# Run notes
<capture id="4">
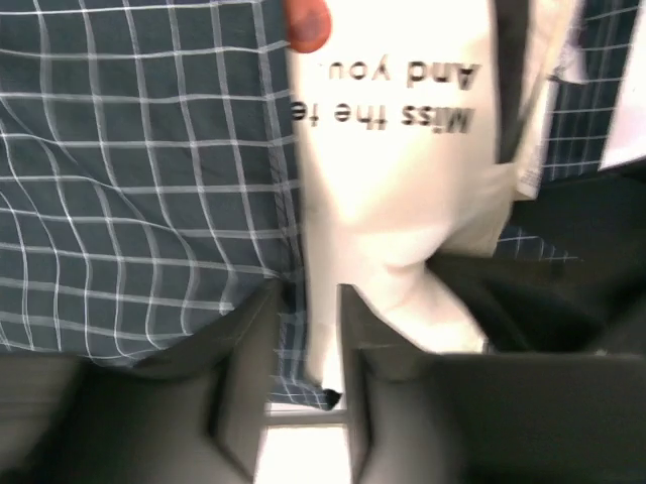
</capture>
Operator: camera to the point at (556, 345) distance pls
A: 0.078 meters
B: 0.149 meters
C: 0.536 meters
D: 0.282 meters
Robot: B
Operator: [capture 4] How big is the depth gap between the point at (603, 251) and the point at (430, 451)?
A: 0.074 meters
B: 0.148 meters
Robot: B
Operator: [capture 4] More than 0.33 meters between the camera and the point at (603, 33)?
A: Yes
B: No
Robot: B
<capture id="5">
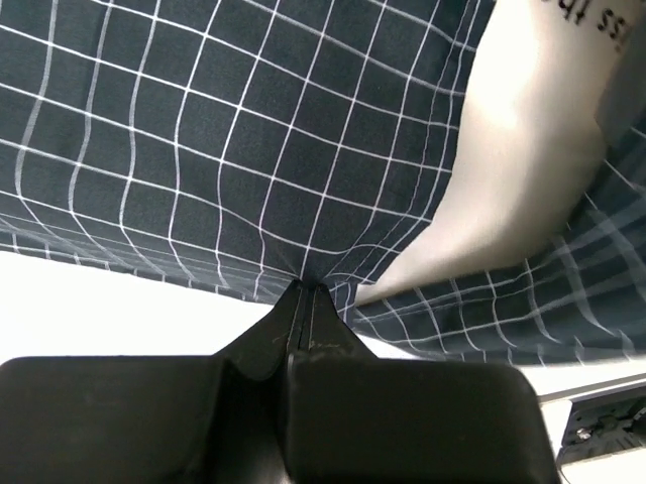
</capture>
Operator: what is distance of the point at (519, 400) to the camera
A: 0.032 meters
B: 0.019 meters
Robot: A
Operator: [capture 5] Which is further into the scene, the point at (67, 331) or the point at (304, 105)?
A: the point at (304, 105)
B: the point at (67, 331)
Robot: B
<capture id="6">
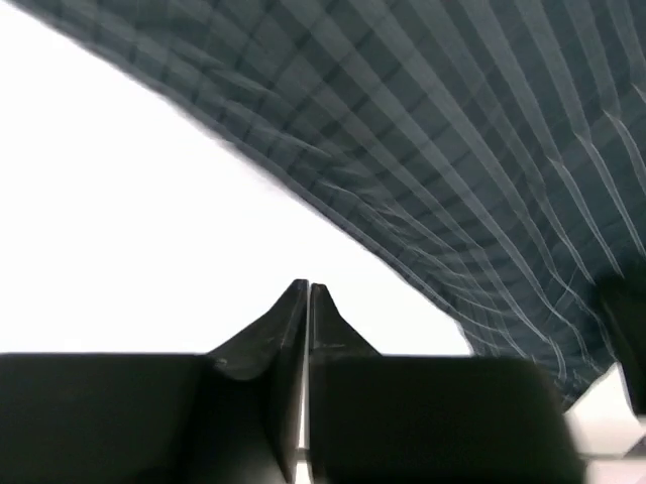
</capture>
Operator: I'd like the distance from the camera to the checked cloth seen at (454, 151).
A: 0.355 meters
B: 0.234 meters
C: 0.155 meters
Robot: B
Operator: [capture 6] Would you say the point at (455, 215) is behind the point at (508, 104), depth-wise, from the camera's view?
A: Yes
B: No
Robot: A
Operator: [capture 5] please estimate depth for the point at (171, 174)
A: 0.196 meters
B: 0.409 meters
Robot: A
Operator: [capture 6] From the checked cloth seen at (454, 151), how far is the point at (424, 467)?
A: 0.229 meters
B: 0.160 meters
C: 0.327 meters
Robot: A
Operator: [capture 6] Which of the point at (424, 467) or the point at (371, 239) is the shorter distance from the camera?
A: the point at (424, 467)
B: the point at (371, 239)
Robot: A
